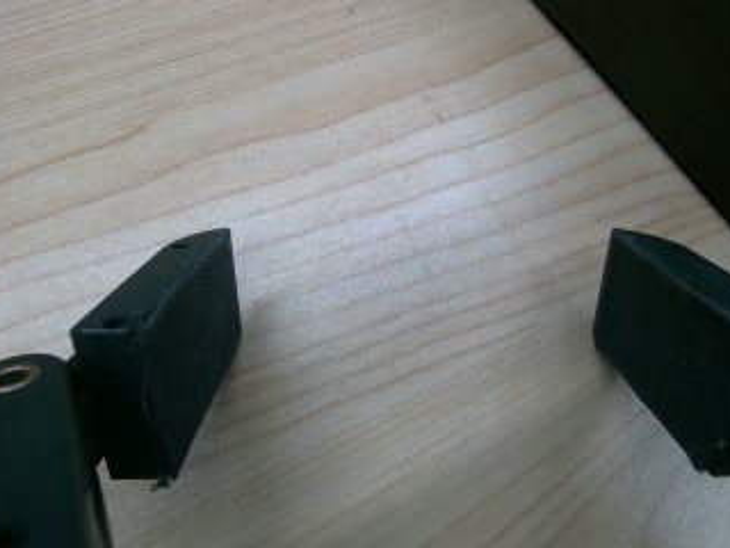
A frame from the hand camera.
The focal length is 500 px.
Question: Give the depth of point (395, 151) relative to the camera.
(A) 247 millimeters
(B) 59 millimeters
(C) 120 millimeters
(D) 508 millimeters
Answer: (C) 120 millimeters

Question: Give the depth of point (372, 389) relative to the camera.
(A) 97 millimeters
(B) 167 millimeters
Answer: (A) 97 millimeters

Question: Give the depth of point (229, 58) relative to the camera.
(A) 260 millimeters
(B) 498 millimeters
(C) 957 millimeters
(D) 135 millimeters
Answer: (D) 135 millimeters

